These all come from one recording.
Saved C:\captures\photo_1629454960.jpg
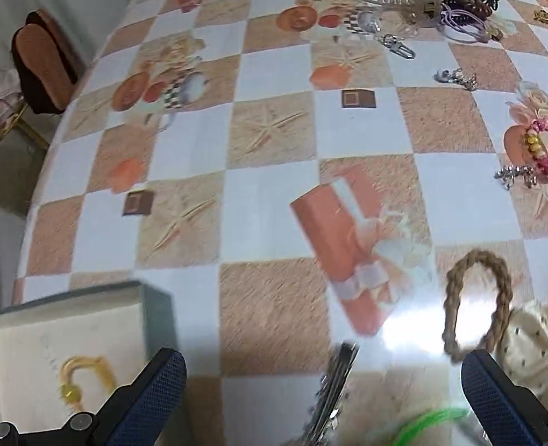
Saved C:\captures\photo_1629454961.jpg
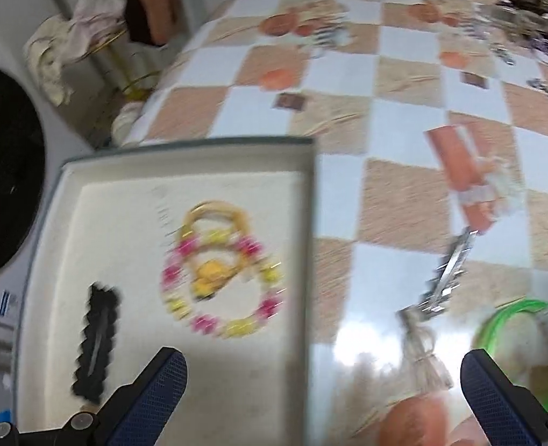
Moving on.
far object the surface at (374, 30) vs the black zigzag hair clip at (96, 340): The surface at (374, 30)
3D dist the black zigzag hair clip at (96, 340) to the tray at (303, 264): 15.2 centimetres
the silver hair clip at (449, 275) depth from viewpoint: 18.7 centimetres
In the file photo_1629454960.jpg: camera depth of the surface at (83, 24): 57.8 centimetres
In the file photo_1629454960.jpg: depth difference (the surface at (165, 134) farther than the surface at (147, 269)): 4.5 centimetres
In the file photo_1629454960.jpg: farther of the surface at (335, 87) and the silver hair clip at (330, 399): The surface at (335, 87)
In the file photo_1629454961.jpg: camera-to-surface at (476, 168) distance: 21.7 centimetres
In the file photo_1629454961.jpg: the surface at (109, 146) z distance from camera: 112.1 centimetres
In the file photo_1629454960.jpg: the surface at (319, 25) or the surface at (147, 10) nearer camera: The surface at (319, 25)
